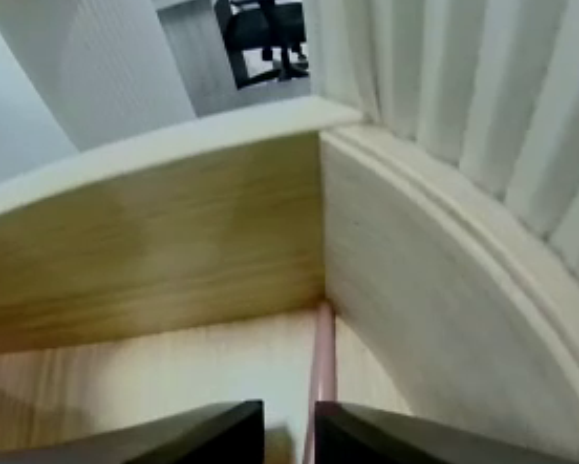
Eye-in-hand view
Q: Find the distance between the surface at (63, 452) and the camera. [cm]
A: Estimated at 5.8 centimetres.
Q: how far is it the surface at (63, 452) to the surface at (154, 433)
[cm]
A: About 2.4 centimetres apart.
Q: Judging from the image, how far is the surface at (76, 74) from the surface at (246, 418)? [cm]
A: Best guess: 59.1 centimetres.
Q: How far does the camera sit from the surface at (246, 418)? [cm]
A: It's roughly 9.5 centimetres from the lens.
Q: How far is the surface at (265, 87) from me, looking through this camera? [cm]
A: Maybe 144.6 centimetres.
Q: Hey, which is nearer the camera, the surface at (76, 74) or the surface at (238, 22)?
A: Pretty sure it's the surface at (76, 74).
